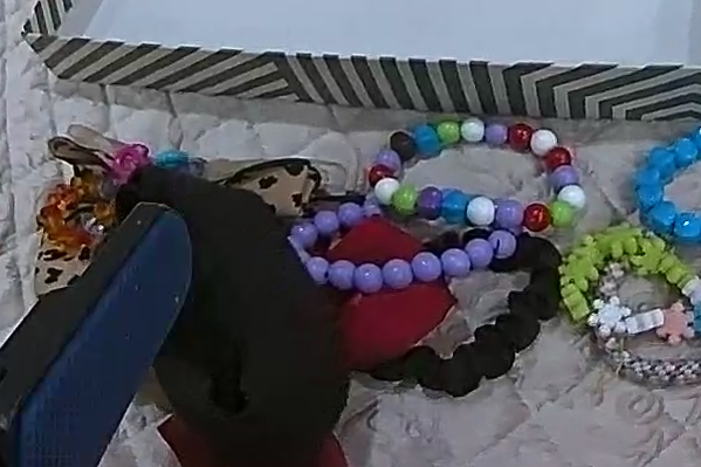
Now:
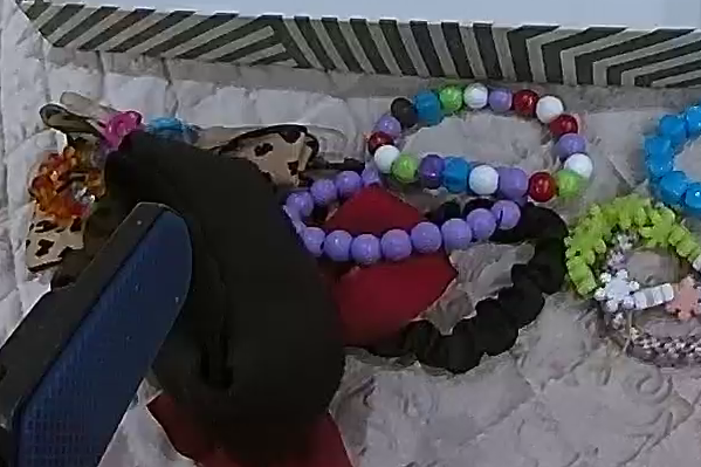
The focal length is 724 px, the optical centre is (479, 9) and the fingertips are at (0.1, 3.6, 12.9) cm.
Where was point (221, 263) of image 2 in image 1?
[231, 290]
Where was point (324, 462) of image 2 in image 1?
out of view
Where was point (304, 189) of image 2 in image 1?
[308, 220]
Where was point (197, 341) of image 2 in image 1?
[208, 369]
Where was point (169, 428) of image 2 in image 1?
[178, 450]
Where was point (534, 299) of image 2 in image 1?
[530, 324]
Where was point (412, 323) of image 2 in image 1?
[413, 348]
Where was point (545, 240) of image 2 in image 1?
[541, 268]
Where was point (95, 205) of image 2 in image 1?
[103, 234]
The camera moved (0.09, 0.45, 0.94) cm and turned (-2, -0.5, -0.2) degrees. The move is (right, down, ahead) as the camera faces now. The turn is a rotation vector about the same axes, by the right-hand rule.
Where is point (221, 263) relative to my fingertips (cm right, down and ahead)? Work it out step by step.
Match in image 1: (231, 290)
Lens distortion: too large to triangulate
Depth ≈ 17.2 cm
Right of the camera ≈ -6.7 cm
Down from the camera ≈ 6.6 cm
From the fingertips = (right, down, depth) - fingertips = (-6.7, 6.6, 17.2) - (0.1, 3.6, 12.9) = (-6.8, 3.0, 4.3) cm
Between the fingers? no
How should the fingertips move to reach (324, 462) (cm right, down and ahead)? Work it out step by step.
Match in image 1: out of view, so can't triangulate
Depth ≈ 16.7 cm
Right of the camera ≈ -4.2 cm
Down from the camera ≈ 12.4 cm
From the fingertips = (right, down, depth) - fingertips = (-4.2, 12.4, 16.7) - (0.1, 3.6, 12.9) = (-4.3, 8.8, 3.8) cm
Between the fingers? no
